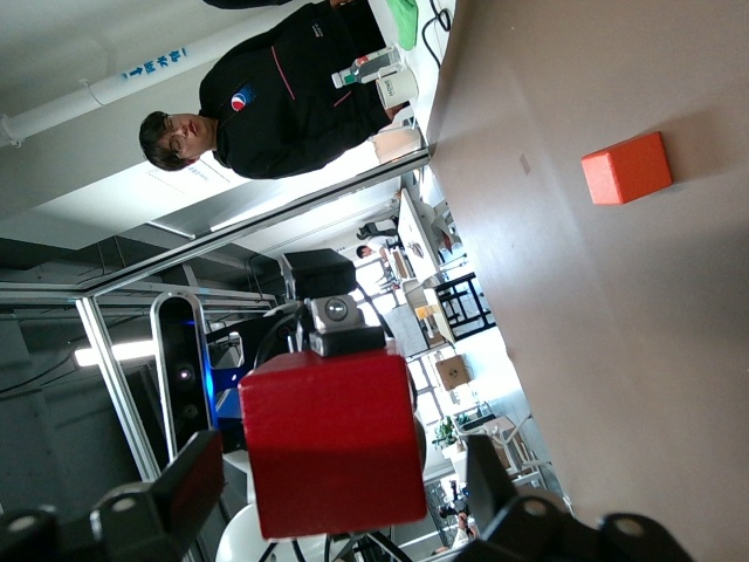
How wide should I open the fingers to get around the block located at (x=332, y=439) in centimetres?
5.2
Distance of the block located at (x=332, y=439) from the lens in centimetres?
13.5
